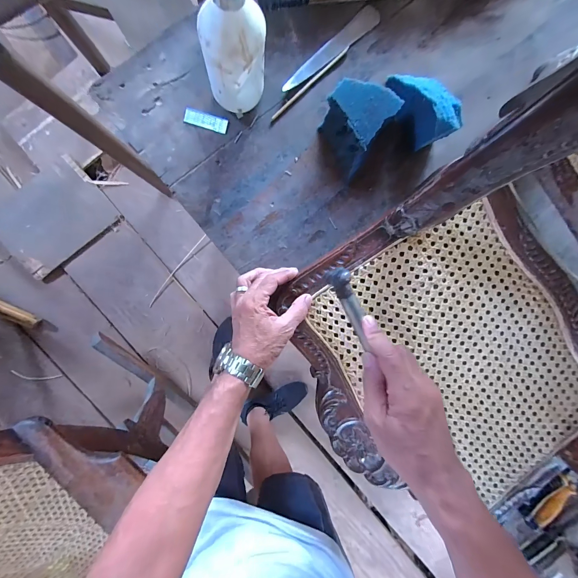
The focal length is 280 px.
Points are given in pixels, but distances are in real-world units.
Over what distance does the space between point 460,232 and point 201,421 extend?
0.42m

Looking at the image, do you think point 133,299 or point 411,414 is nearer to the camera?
point 411,414

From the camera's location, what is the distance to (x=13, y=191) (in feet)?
3.22

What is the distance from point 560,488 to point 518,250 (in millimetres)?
426

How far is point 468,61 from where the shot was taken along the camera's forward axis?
0.43 m

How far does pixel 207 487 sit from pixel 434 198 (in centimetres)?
38.7

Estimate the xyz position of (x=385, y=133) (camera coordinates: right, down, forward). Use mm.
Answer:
(141, -227, 406)

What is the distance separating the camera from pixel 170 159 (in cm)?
39.9

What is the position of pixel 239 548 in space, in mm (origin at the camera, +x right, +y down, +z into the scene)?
(-75, 387, 434)

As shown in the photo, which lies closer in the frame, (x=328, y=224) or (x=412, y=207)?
(x=412, y=207)

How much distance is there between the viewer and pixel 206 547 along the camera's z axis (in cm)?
42.3

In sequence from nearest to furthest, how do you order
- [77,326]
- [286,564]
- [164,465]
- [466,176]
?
[466,176] < [164,465] < [286,564] < [77,326]

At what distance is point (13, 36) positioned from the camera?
91.4 cm

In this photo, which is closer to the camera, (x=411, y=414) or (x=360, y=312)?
(x=411, y=414)

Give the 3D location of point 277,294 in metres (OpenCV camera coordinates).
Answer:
(-0.016, 0.006, 0.405)

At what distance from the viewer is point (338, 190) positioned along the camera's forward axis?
428 millimetres

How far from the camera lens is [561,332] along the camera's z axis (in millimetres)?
433

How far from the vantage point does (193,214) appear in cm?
41.2

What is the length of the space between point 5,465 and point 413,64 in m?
0.99

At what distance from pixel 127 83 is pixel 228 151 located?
161 mm

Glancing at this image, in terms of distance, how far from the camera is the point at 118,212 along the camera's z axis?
3.373 feet

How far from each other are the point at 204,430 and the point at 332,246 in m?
0.30

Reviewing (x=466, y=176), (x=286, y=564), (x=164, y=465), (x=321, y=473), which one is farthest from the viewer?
(x=321, y=473)
